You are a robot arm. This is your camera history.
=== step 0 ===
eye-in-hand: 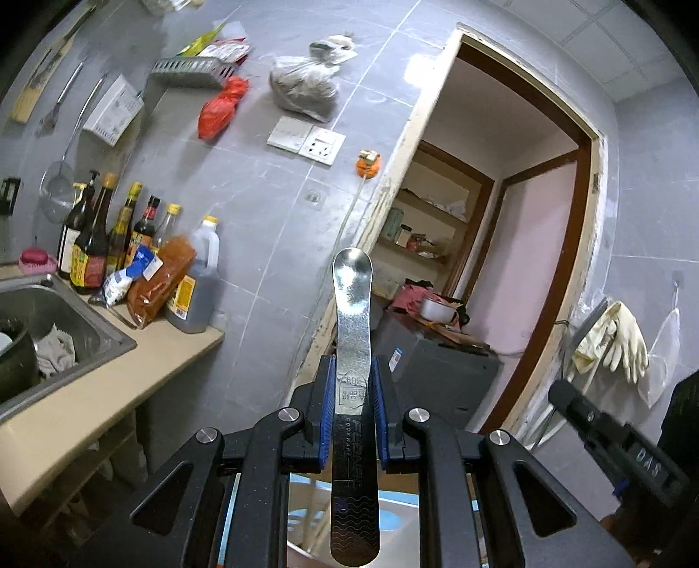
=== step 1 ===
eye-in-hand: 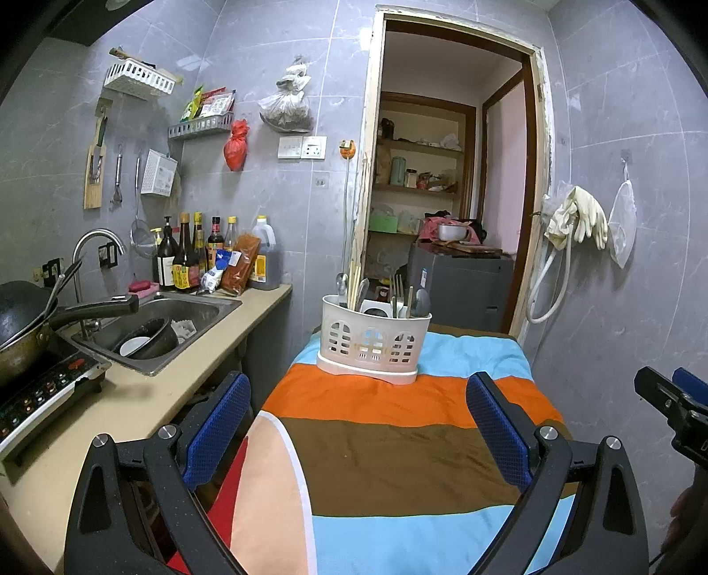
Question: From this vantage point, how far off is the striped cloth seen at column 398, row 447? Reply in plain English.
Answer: Estimated at 31.8 centimetres.

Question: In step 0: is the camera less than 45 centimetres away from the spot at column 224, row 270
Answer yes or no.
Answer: No

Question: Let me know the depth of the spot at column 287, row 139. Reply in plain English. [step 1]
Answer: Roughly 81.6 centimetres from the viewpoint.

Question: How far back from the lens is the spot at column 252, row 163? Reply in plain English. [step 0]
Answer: It's about 55.0 centimetres away.

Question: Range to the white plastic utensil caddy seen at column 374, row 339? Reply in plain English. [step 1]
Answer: I'd estimate 43.9 centimetres.

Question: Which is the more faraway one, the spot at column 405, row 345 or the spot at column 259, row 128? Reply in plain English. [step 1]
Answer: That's the spot at column 259, row 128.

